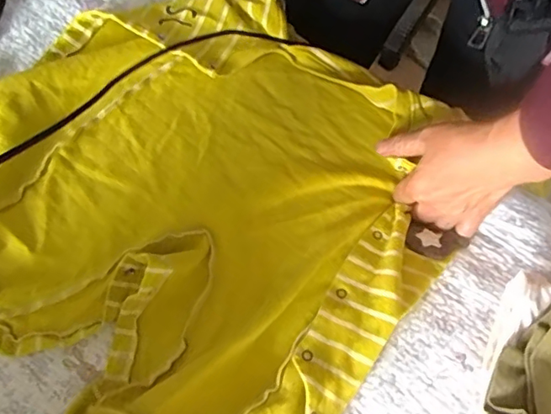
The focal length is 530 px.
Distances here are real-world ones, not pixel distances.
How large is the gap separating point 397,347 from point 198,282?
0.183 meters

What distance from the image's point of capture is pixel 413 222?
1.695 feet

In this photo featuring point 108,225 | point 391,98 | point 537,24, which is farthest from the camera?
point 391,98

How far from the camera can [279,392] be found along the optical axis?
1.377ft

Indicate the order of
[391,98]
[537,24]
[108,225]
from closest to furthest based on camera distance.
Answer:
1. [537,24]
2. [108,225]
3. [391,98]

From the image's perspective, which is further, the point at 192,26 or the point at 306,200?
the point at 192,26

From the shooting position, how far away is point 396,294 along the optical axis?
454 mm

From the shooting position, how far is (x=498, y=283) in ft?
1.613

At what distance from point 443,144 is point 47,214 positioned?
14.23 inches

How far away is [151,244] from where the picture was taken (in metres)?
0.473

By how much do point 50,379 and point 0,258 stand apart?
0.407 feet

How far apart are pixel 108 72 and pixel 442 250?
37.8cm

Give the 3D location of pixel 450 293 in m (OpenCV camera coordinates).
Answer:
(0.157, 0.079, 0.486)

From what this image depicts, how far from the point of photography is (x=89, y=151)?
20.61 inches

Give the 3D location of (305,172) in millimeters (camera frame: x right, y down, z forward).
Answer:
(28, -32, 523)

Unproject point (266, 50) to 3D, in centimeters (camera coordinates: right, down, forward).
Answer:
(-1.1, -16.5, 58.1)

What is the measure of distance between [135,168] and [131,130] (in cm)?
4.0

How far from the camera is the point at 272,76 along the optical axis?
56.9 cm

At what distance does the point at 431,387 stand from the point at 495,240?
0.159m

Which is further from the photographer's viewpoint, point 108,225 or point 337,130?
point 337,130

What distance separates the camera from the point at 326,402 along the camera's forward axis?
41.4 centimetres

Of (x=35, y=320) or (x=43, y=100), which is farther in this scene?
(x=43, y=100)

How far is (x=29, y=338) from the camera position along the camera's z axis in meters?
0.443
